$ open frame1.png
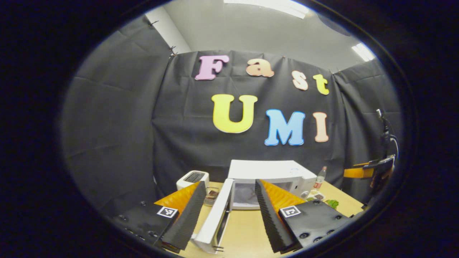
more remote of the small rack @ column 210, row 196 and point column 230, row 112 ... point column 230, row 112
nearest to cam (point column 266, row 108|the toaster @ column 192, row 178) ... the toaster @ column 192, row 178
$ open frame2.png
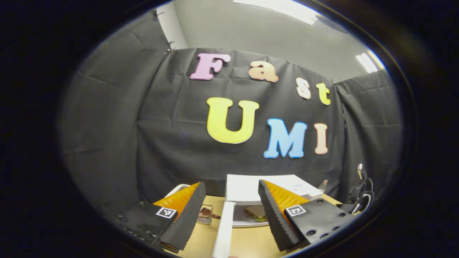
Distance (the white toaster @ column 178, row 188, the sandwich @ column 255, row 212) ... 422 mm
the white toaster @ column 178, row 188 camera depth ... 482 mm
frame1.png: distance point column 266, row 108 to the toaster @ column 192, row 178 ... 775 mm
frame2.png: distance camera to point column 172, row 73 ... 729 mm
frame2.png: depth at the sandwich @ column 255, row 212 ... 438 mm
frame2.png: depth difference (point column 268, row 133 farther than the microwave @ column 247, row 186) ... 338 mm
